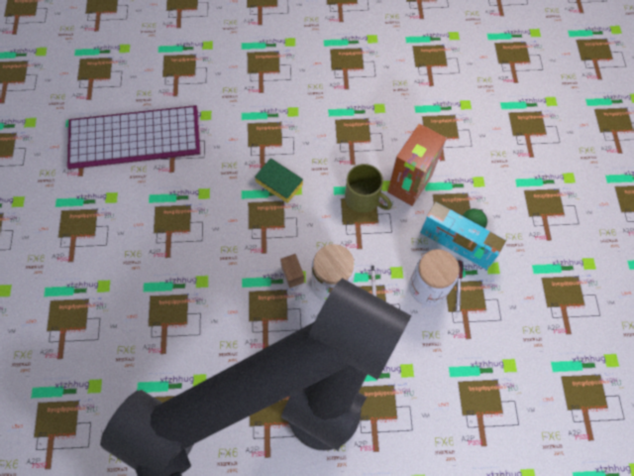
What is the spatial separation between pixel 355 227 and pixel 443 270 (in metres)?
0.246

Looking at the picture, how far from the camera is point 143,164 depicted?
137.2 cm

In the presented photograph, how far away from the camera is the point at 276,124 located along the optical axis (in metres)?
1.413

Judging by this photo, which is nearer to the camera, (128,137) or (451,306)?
(451,306)

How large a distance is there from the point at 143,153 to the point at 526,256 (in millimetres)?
882

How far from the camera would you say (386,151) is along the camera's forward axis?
1387 mm

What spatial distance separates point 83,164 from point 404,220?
734 millimetres

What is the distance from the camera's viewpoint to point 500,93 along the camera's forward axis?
144.7cm

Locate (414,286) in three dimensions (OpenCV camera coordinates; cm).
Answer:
(19.6, 9.7, 120.3)

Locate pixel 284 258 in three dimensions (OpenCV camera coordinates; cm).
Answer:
(-6.6, 4.2, 123.2)

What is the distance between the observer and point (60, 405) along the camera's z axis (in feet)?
3.842

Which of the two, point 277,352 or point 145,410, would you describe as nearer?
point 277,352

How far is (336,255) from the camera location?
1142 millimetres

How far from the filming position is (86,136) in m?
1.382

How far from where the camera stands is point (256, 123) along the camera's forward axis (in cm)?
141.4

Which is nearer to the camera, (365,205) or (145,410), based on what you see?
(145,410)

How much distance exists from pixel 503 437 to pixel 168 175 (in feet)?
2.946
